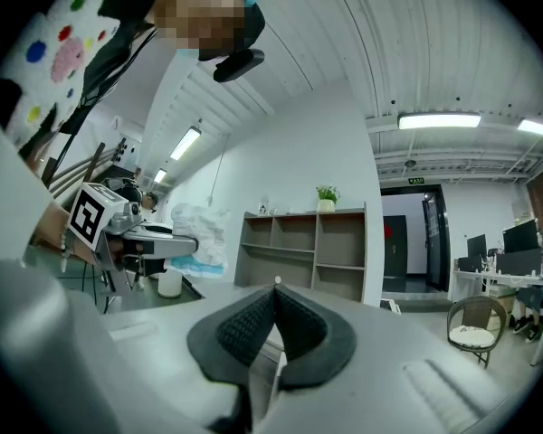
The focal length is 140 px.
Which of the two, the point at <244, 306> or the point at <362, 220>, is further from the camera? The point at <362, 220>
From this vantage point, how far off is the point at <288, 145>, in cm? 106.6 centimetres
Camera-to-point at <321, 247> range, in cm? 70.4 centimetres
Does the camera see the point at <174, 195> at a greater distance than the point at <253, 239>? Yes
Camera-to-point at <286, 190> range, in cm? 94.6 centimetres
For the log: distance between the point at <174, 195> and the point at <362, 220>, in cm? 354.8 centimetres
